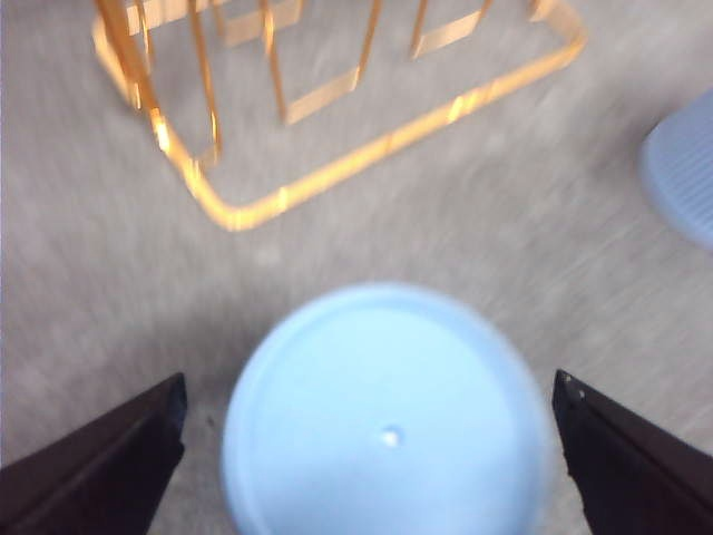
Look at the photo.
Operator: What is the distance between the spot at pixel 418,461 and the spot at pixel 169,380, measured point to point in m? Leave out the unit.
Robot: 0.062
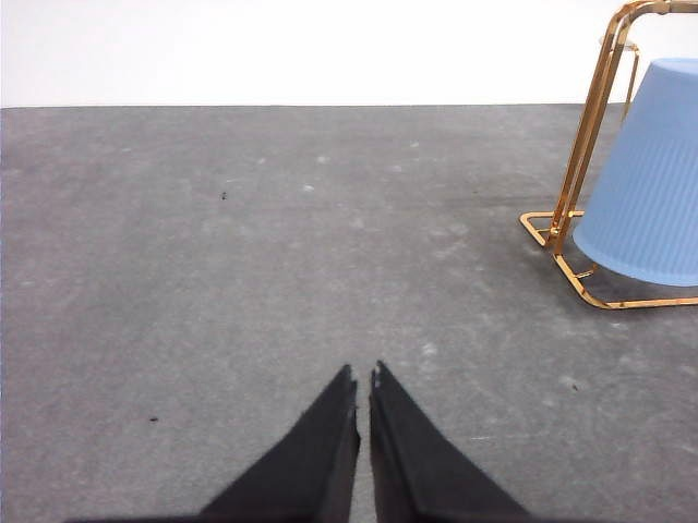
Operator: What is the distance between the spot at pixel 165,306 and the spot at pixel 167,447, measured point to point in m? Leave out the unit.
Robot: 0.111
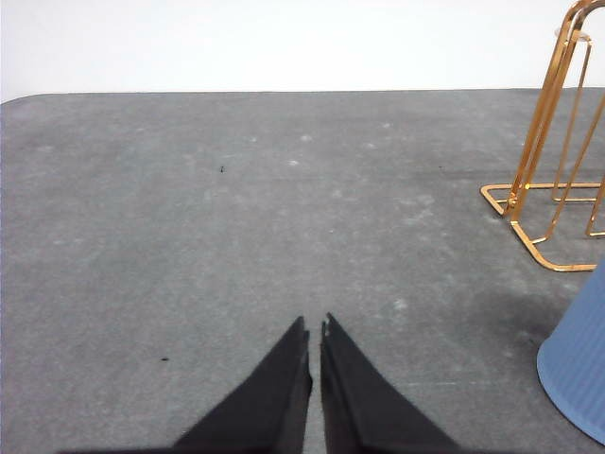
Operator: What is the distance between the spot at pixel 318,36 and the spot at pixel 275,54, measured point to point in m? Leave out the unit.
Robot: 0.072
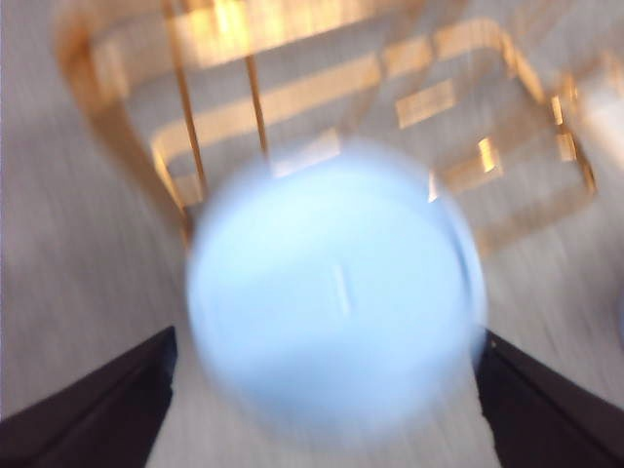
Operator: What is the distance between the spot at pixel 521,398 and the spot at pixel 349,357, measured point to point in m? Leave out the unit.
Robot: 0.038
